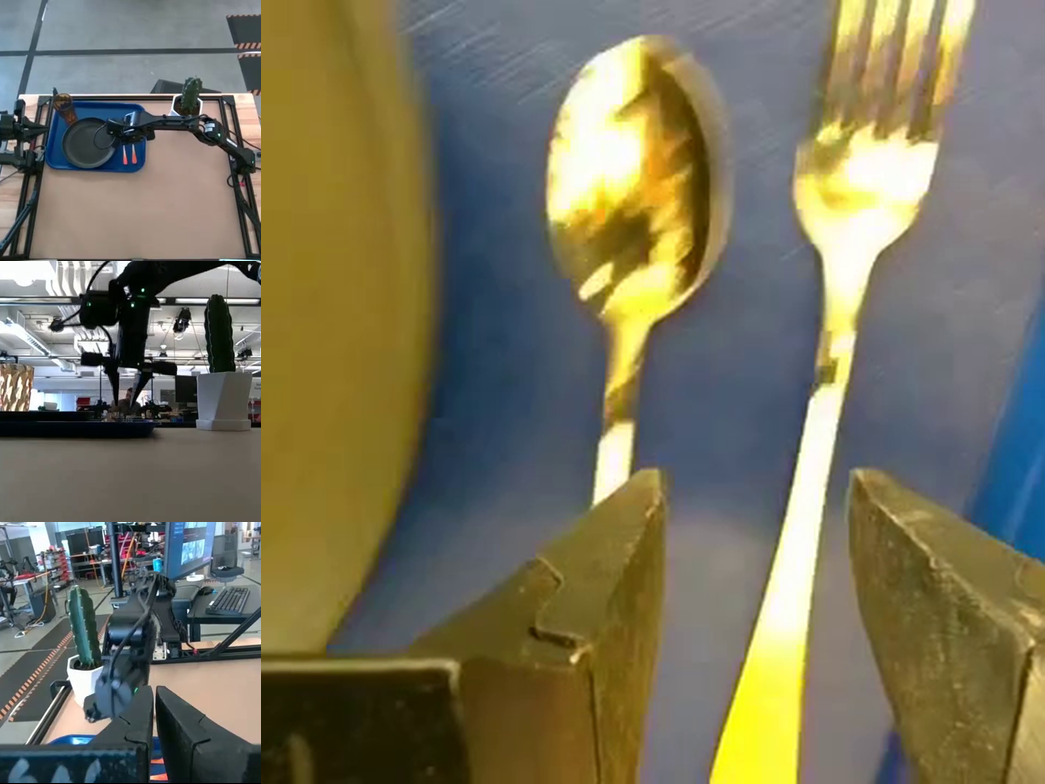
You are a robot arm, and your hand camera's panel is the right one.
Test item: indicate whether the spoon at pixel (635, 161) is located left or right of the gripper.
left
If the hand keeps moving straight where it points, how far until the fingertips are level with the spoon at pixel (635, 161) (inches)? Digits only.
3
